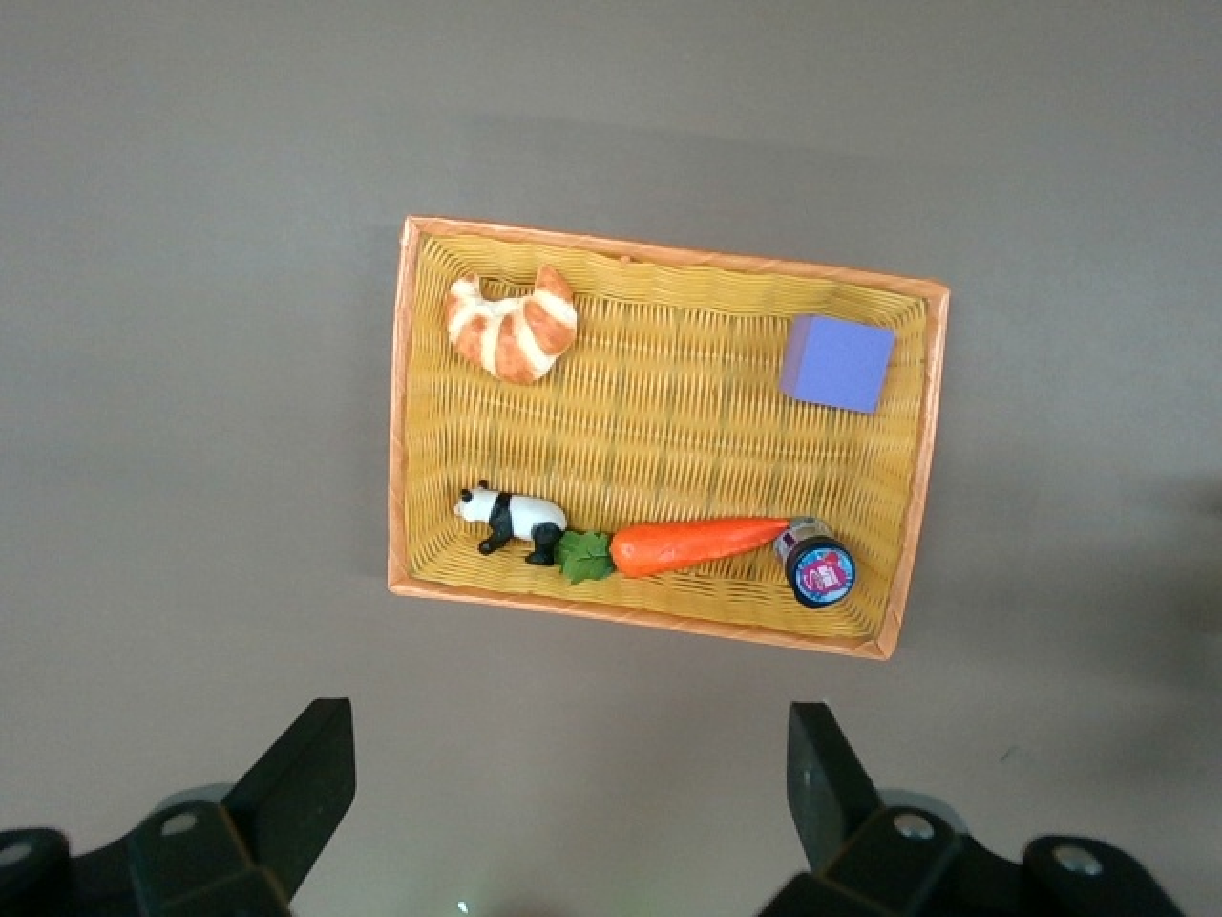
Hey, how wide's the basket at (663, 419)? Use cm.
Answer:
About 27.7 cm across.
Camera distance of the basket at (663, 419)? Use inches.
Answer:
Somewhere near 23.6 in.
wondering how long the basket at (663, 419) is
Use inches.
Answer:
That's around 15.6 in.
